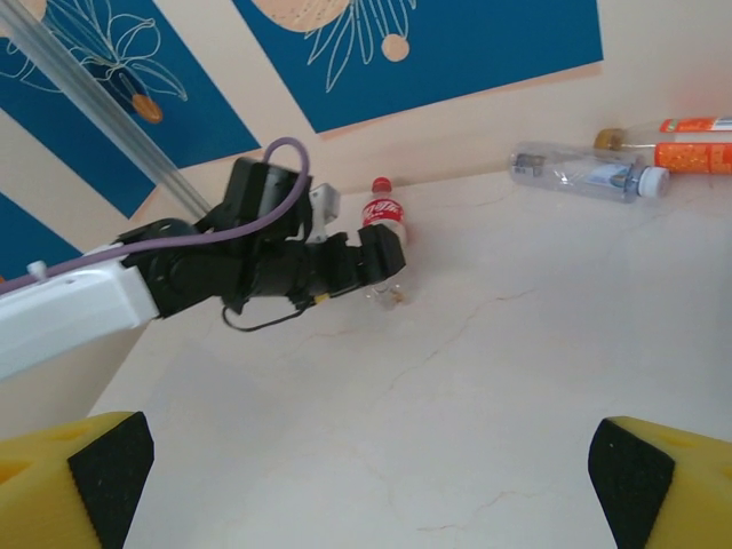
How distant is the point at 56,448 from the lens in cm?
7.3

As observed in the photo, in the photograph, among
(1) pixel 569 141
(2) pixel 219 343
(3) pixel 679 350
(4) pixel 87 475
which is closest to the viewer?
(4) pixel 87 475

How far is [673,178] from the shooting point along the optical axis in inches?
20.07

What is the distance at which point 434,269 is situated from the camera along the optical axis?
0.596 m

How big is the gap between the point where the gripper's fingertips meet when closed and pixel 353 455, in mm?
416

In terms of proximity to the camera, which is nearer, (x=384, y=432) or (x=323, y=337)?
(x=384, y=432)

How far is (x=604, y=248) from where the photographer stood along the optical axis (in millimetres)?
496

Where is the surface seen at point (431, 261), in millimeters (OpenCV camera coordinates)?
(92, -18, 606)

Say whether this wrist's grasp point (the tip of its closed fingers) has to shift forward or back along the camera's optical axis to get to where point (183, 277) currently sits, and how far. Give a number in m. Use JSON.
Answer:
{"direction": "forward", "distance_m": 0.253}

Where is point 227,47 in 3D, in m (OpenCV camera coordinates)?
(-0.199, -0.331, 0.650)

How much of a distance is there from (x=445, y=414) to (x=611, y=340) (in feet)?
0.581

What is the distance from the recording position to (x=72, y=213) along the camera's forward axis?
31.27 inches

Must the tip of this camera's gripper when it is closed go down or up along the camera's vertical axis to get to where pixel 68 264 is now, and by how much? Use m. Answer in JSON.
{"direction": "up", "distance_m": 0.041}

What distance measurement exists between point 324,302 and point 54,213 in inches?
20.19

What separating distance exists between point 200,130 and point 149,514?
0.619 m

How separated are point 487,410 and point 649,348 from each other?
0.518 ft

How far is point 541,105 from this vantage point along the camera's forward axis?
564 millimetres

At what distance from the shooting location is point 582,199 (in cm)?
55.3

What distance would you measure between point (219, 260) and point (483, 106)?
0.416 meters

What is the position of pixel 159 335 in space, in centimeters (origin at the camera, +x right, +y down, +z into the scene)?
(-36.7, 11.0, 80.5)

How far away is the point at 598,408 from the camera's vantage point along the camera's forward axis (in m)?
0.396

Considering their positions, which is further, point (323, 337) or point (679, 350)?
point (323, 337)

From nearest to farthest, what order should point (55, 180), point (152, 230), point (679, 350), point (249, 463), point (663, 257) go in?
point (152, 230) < point (679, 350) < point (663, 257) < point (249, 463) < point (55, 180)

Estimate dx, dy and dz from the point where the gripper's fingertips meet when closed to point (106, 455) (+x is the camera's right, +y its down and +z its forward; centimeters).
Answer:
(-4.8, -0.1, -1.4)

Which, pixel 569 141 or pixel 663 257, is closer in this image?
pixel 663 257

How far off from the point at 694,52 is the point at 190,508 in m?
0.754

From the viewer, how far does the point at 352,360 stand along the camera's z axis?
1.845 feet
